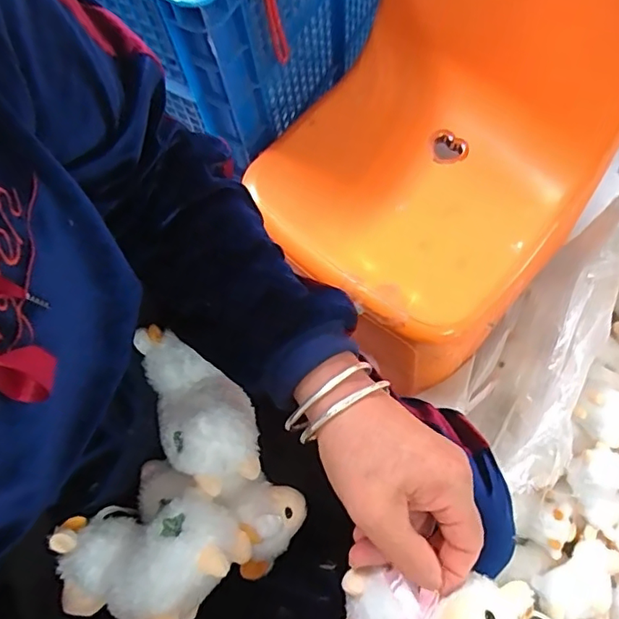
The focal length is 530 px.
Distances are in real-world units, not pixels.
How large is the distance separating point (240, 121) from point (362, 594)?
493 mm

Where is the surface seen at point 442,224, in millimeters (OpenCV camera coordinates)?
(157, -99, 611)

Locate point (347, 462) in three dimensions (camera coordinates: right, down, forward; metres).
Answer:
(0.021, 0.084, 0.289)

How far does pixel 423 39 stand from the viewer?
1.972ft

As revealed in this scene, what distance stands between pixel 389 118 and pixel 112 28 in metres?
0.39

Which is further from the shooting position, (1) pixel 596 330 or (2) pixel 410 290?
(1) pixel 596 330

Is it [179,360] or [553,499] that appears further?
[553,499]

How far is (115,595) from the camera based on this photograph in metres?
0.33

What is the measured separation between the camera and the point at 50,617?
0.35 m

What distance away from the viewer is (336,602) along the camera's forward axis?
360 mm

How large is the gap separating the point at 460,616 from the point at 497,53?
1.818 feet

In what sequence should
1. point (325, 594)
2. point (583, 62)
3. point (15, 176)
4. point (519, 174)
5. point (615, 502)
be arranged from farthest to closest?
1. point (615, 502)
2. point (519, 174)
3. point (583, 62)
4. point (325, 594)
5. point (15, 176)

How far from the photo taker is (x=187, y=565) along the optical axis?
0.32m

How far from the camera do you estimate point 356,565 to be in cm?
31.9

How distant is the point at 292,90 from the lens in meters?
0.68

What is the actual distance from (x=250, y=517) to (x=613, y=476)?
0.51 metres

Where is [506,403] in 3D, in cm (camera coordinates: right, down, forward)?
(26.7, 12.8, 69.9)

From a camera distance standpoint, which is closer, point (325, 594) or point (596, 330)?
point (325, 594)

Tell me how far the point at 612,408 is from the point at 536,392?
10.3 cm

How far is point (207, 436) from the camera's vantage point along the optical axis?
348 millimetres

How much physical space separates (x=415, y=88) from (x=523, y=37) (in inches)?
5.06

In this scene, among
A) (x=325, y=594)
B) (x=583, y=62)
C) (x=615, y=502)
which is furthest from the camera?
(x=615, y=502)

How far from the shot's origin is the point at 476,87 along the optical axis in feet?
1.99
